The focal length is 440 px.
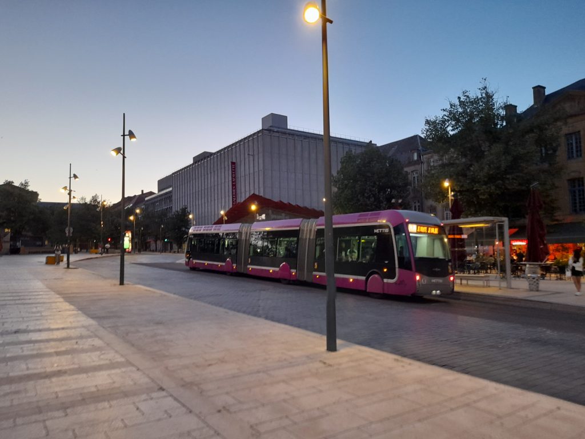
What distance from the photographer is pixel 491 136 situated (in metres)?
26.1

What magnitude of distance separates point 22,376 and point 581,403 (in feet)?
22.7

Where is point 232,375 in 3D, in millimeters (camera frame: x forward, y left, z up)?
(5695, 789, -2038)

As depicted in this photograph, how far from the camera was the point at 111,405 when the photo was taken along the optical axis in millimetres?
4586

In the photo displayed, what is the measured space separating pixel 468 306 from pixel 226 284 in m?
11.1

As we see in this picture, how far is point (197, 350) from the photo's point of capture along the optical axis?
23.4 feet

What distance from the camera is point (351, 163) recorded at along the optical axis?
43.7 m

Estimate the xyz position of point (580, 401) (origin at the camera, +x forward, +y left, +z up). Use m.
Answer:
(5.07, -3.35, -2.12)

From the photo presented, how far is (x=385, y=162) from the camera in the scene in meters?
43.7

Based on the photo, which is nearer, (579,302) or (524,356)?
(524,356)

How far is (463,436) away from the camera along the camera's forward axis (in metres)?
3.79

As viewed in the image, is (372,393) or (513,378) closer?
(372,393)

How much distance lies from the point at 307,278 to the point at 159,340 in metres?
12.2

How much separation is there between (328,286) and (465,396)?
2926 mm

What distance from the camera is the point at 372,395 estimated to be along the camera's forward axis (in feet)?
16.0

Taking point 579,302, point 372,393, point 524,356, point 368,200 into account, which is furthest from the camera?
point 368,200

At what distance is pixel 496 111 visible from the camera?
26.5 metres

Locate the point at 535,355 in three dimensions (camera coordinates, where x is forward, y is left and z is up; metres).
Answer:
(7.37, -4.12, -2.30)

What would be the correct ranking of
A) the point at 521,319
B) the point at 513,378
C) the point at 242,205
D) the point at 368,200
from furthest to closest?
the point at 242,205
the point at 368,200
the point at 521,319
the point at 513,378

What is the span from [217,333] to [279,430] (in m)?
4.82

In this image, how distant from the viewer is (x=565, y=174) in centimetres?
3077

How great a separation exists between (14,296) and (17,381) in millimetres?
11532

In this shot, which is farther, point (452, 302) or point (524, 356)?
point (452, 302)
